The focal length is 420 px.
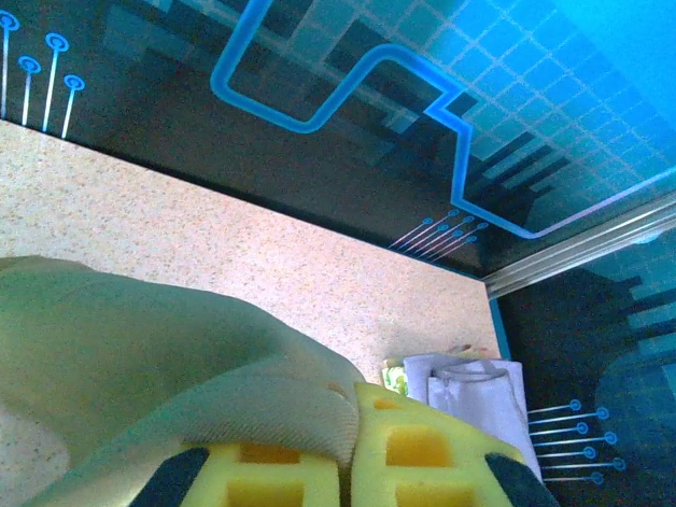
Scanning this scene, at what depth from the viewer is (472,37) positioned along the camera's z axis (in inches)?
15.69

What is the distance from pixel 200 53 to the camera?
0.395 m

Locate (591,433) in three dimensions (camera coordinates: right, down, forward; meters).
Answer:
(0.417, 0.295, 0.680)

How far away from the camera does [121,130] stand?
47.1 centimetres

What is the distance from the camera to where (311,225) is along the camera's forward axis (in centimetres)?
64.2

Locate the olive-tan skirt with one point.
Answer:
(156, 351)

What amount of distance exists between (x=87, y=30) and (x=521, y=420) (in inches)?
28.51

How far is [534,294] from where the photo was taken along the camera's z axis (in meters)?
0.819

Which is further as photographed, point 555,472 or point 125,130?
point 555,472

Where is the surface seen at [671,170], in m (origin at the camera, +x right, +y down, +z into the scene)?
(0.480, -0.119, 0.595)

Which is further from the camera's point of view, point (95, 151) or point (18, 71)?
point (95, 151)

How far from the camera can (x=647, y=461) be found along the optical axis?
614 millimetres

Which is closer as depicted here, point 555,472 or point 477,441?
point 477,441

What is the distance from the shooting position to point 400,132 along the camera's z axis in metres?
0.503

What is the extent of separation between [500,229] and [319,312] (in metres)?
0.355

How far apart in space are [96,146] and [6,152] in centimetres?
8.6

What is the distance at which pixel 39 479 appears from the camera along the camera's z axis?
34.0 cm

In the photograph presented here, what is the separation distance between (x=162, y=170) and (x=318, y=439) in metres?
0.534
